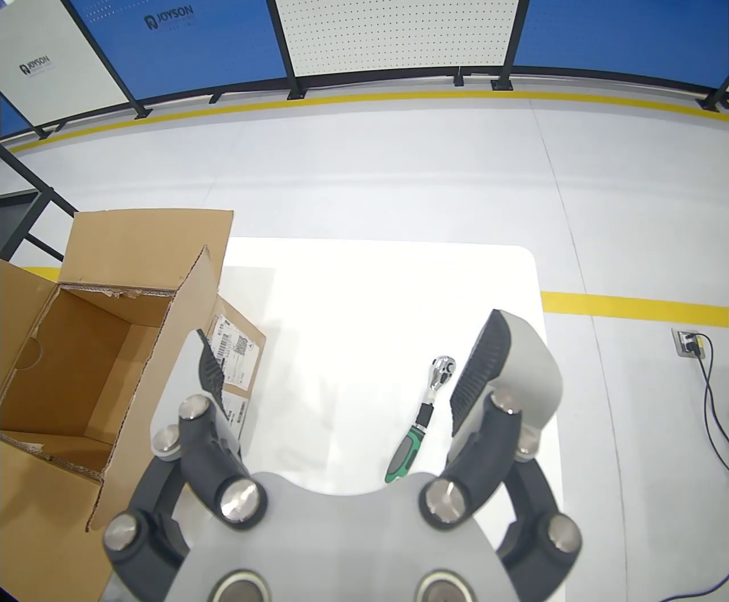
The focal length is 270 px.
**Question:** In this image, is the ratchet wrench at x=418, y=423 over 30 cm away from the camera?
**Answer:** yes

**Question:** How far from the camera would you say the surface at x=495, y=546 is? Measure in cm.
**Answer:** 32.6 cm

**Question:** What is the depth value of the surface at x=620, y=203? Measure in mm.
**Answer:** 1238 mm

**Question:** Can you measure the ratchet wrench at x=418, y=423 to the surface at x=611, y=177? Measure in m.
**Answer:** 1.747 m

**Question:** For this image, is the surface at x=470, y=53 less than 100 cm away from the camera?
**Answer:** no

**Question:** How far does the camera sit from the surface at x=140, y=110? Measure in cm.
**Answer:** 222.0 cm

